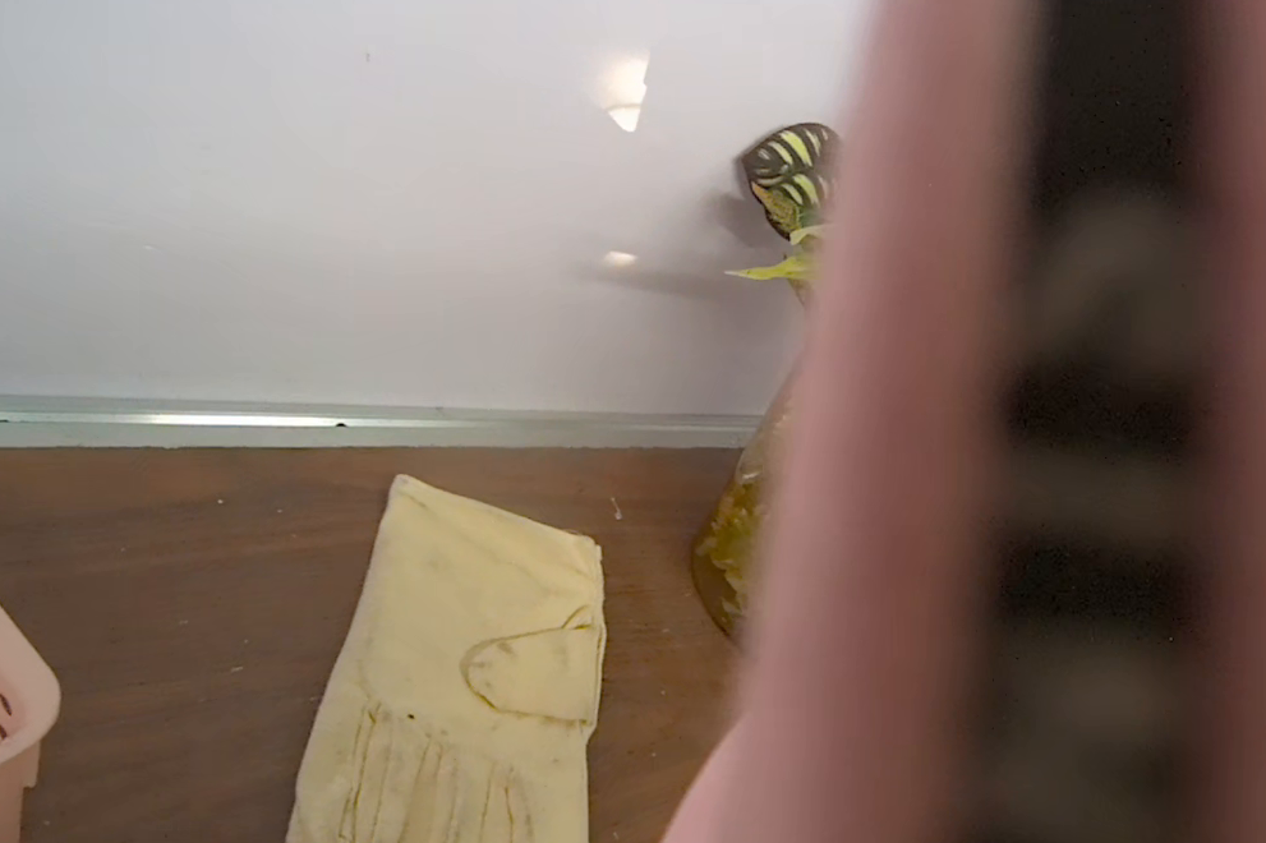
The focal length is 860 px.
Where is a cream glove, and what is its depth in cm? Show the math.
Pixel: (456, 713)
Opposite edges: (326, 689), (585, 774)
Size in the image = sqrt((585 - 326)^2 + (774 - 689)^2) = 273 px
Real size ≈ 12.7 cm
Depth = focal length * real size / size in the image = 860 * 12.7 / 273 = 40.0 cm
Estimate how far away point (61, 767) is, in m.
0.33
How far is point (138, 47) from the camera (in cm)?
36.1
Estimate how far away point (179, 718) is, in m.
0.36
